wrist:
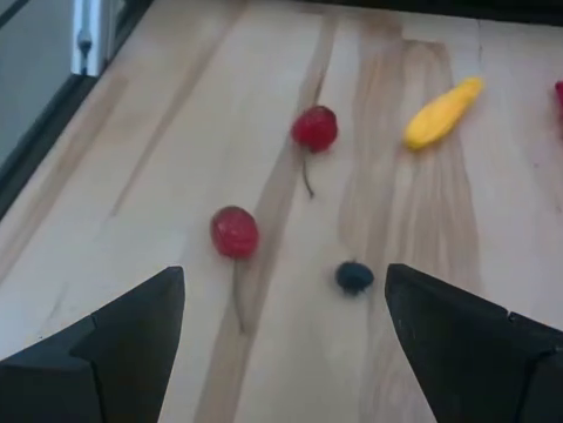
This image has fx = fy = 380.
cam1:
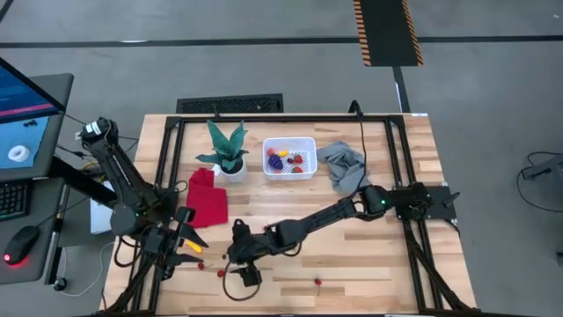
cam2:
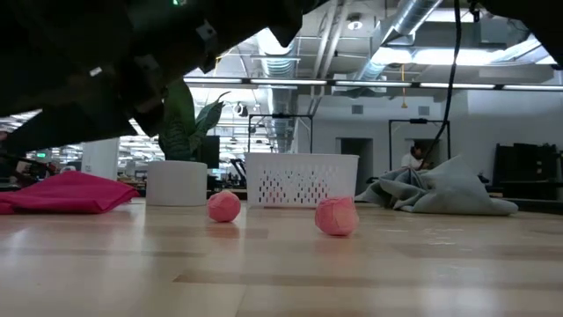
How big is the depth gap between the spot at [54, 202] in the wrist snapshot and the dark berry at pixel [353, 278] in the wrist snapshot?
0.028 m

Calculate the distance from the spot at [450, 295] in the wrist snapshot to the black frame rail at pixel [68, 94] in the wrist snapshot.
0.246 m

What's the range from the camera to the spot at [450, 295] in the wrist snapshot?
0.086 m

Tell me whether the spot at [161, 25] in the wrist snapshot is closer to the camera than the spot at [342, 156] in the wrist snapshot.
no

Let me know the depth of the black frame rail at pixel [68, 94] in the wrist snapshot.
0.233 m

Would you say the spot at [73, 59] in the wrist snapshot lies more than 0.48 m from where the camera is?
no

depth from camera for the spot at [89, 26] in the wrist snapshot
0.236 m

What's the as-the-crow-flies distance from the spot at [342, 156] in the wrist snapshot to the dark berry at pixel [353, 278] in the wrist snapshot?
0.072 m

